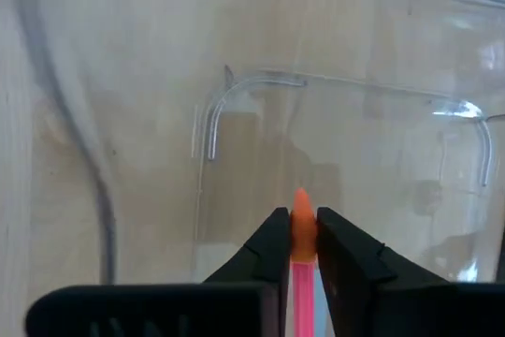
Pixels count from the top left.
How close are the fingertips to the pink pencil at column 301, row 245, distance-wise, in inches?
Distance is 0.6 inches.
